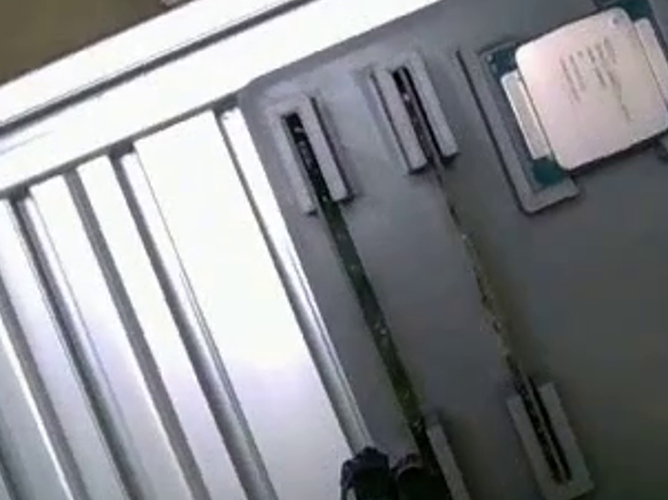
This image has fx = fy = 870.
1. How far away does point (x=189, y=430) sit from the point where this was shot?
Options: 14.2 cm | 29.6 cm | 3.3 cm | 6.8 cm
29.6 cm
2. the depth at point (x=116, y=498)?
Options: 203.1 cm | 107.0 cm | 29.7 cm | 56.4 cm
29.7 cm
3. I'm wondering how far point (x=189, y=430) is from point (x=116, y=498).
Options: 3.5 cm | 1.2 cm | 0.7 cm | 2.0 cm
3.5 cm
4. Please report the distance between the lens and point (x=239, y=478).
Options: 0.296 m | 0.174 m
0.296 m
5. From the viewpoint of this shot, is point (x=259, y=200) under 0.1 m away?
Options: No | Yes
No
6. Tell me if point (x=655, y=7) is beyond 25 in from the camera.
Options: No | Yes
No
